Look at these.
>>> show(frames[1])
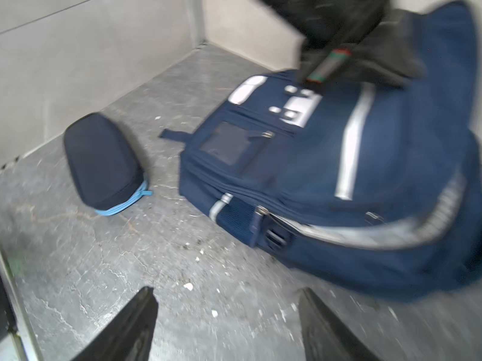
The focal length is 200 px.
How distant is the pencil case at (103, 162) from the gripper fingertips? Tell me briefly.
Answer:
38.5 cm.
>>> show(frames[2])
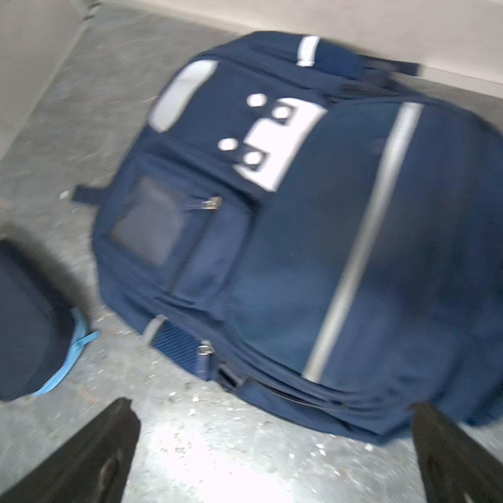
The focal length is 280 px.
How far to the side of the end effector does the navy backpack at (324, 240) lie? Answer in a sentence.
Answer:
I'd say 3.6 cm right.
